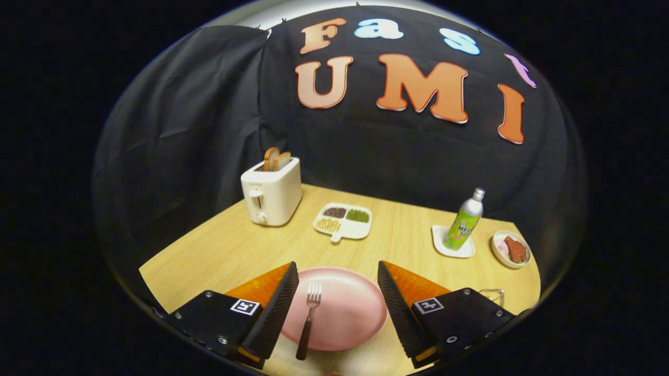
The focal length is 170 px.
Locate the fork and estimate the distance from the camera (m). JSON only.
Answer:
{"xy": [310, 318], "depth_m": 0.207}

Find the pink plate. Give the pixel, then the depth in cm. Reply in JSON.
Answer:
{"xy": [339, 308], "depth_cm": 23.4}

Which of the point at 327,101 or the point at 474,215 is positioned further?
the point at 327,101

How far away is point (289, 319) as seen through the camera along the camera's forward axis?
0.656 feet

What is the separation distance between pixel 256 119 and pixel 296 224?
660 millimetres

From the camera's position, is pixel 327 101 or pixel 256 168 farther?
pixel 327 101

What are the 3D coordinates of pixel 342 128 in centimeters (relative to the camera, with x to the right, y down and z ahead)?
(1.3, -32.5, 67.6)

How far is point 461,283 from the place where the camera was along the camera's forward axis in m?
0.261

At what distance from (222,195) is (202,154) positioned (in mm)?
282

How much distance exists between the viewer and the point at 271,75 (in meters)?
0.615

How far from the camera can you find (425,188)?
0.647 m

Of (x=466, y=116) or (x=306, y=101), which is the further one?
(x=306, y=101)

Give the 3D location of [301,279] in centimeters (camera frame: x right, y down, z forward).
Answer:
(-7.1, 18.2, 28.2)

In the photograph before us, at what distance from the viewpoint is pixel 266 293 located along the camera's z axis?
85 millimetres

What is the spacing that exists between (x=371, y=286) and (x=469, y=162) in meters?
0.612

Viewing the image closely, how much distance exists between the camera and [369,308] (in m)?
0.229

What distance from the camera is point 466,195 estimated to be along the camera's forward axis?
57.3 cm

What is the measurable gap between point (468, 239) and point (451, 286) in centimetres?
21.7

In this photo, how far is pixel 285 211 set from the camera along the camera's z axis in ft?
1.476
